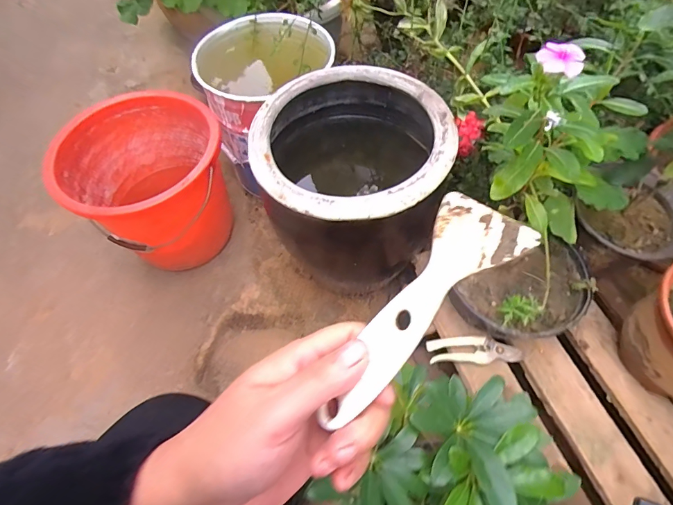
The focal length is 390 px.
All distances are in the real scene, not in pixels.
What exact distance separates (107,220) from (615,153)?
0.820 meters

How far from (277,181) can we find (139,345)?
530 millimetres

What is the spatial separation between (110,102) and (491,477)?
35.54 inches

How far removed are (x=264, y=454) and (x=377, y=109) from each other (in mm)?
715

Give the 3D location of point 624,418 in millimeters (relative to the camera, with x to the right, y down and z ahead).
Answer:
(468, 270, 633)

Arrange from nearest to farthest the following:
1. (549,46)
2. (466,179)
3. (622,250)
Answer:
(549,46) < (622,250) < (466,179)

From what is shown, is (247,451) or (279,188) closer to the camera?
(247,451)

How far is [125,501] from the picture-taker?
0.617 feet

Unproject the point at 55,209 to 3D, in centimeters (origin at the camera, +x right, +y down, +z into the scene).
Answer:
(-69.7, -10.7, 96.5)

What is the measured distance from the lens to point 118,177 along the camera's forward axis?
0.888 meters

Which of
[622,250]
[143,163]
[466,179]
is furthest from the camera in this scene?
[143,163]

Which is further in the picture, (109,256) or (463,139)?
(109,256)

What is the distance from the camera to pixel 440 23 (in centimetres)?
59.9

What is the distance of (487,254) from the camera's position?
0.577ft

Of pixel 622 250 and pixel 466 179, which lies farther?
pixel 466 179

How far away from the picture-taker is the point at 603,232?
64.6 centimetres

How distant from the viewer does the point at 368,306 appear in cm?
88.6

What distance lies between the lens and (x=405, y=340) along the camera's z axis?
186 millimetres

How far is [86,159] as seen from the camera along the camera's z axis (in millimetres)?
802

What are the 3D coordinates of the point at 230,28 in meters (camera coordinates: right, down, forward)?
(-0.247, -0.523, 0.908)

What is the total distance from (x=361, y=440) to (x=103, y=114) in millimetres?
867

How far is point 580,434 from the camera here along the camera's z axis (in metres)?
0.602

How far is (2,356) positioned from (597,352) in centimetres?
114.1
